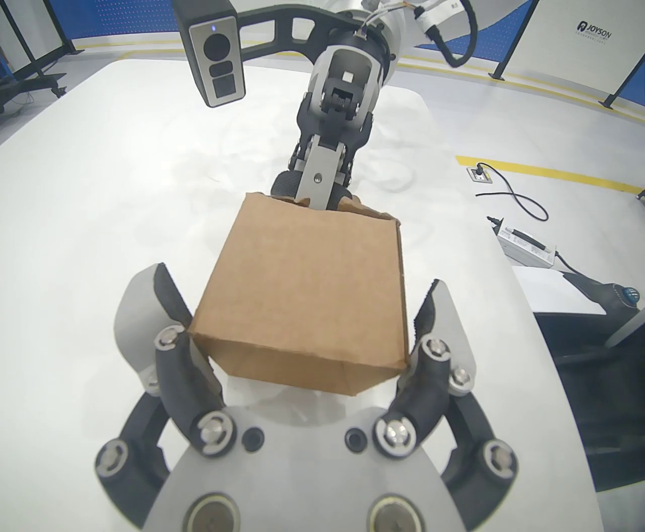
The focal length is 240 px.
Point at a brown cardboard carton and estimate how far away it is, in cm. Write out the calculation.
Pixel: (303, 304)
Opposite edges: (212, 274), (405, 305)
Size in pixels = sqrt((405 - 212)**2 + (305 - 274)**2) = 195 px
Physical size ~ 7.8 cm
Depth = focal length * physical size / size in pixels = 240 * 7.8 / 195 = 9.6 cm
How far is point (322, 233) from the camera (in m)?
0.113
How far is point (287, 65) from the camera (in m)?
2.050
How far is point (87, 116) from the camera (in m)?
0.306
